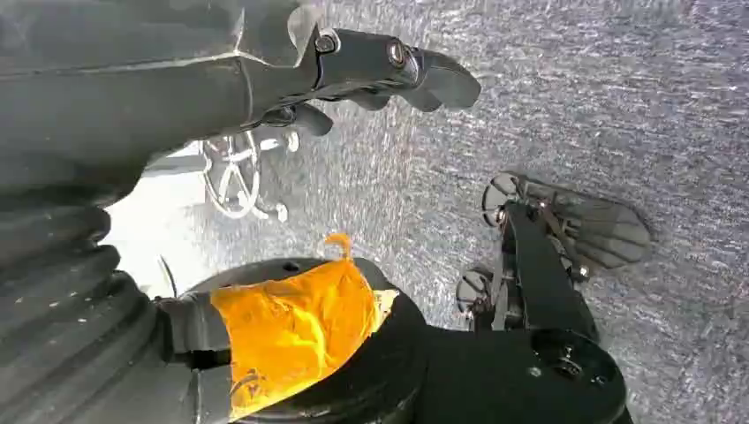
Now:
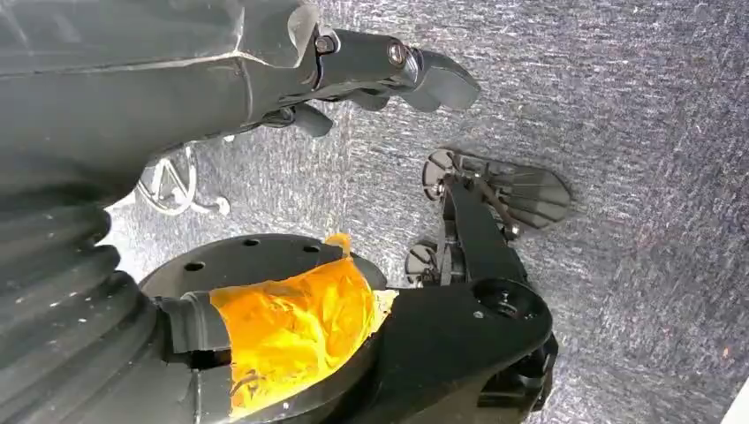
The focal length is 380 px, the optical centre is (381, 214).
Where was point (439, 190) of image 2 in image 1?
[499, 216]
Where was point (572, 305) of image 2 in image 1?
[646, 359]
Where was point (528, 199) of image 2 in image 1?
[600, 235]
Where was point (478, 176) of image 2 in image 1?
[543, 205]
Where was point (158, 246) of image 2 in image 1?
[220, 245]
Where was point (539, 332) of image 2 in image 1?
[609, 403]
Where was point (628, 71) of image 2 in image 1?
[736, 99]
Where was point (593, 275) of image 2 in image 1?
[675, 328]
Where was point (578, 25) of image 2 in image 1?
[675, 46]
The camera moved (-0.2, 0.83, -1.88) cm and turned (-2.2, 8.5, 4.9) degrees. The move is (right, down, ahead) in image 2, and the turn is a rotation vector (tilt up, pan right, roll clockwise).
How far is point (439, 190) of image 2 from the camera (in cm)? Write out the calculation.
In image 1: (499, 216)
Lens distortion: small
Without the rotation = (499, 216) rotated by (2.2, -8.5, -4.9) degrees = (439, 194)
Disparity in y = 194 - 190 = 4 px, too small to triangulate
Estimated depth ~ 58.3 cm
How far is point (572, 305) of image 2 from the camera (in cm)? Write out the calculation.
In image 1: (646, 359)
Lens distortion: small
Without the rotation = (646, 359) rotated by (2.2, -8.5, -4.9) degrees = (576, 312)
Disparity in y = 312 - 305 = 7 px, too small to triangulate
Estimated depth ~ 59.6 cm
